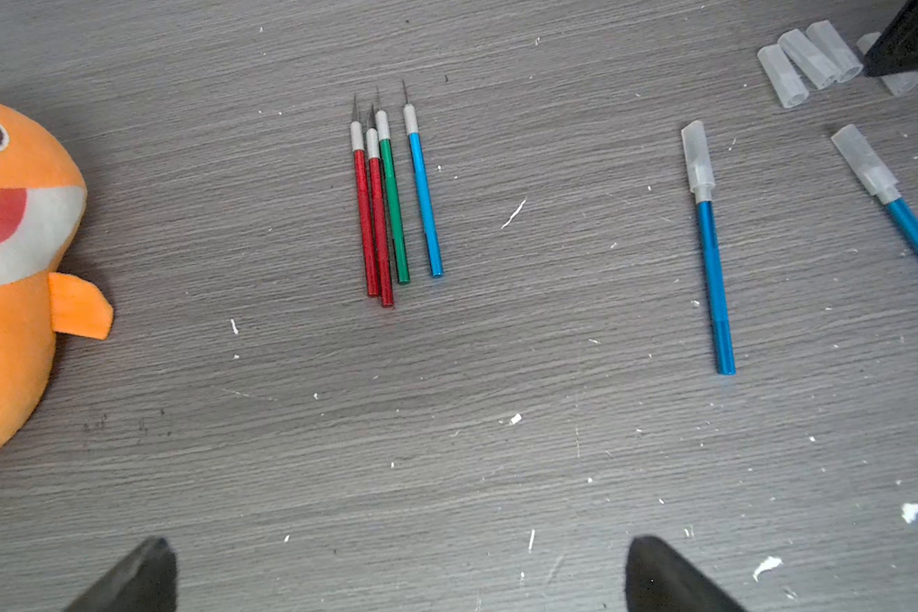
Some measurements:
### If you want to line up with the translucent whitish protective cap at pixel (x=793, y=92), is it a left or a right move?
I'd say right.

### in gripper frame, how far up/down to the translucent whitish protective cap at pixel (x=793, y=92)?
You'd move 6.6 centimetres up.

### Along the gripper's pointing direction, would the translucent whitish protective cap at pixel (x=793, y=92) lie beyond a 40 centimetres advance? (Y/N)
N

